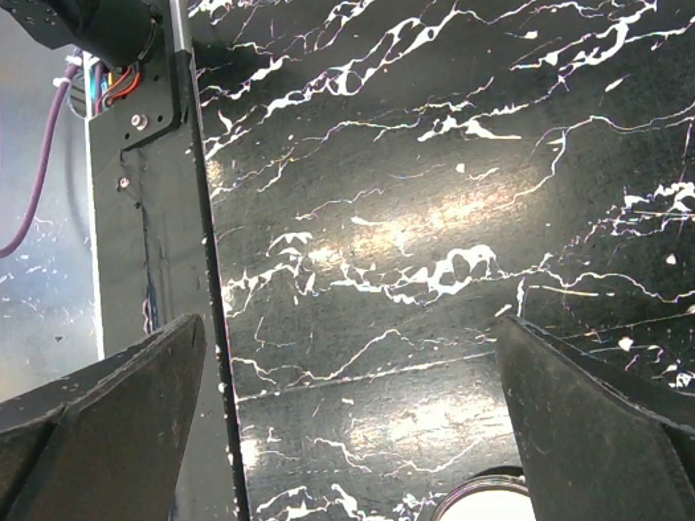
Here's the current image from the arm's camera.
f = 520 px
Is the distance from the camera to the spot at <388, 500> greater than the distance to the spot at <102, 156>? Answer in JSON.
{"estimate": false}
Work out how far the spot at <372, 356> is from the camera's viewpoint. Give it in inches. Answer in JSON.
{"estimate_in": 13.0}
From where this photo was taken, how far away is the spot at <115, 427>? Give it in inches. Answer in JSON.
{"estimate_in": 3.7}
As seen in the photo, which lies farther from the camera: the spot at <526, 442> or the spot at <421, 495>? Answer in JSON.
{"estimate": "spot at <421, 495>"}
I'd like the distance from the camera to the spot at <520, 57>. Give it in inches. Answer in JSON.
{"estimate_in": 12.3}
Say how far the spot at <115, 427> is from the spot at <421, 495>. Give it in inches. Answer in JSON.
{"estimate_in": 9.9}
